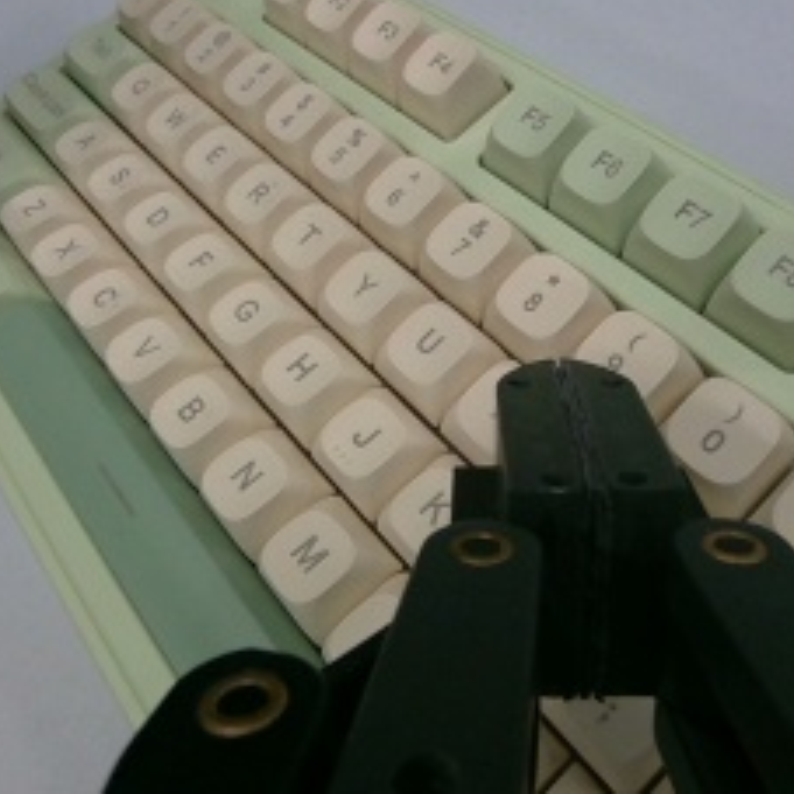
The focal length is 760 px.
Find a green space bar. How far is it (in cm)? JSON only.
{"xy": [208, 610], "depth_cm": 11.8}
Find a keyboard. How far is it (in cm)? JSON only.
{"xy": [288, 211], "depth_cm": 15.6}
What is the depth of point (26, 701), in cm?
14.4
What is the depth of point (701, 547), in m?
0.07
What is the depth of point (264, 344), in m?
0.14
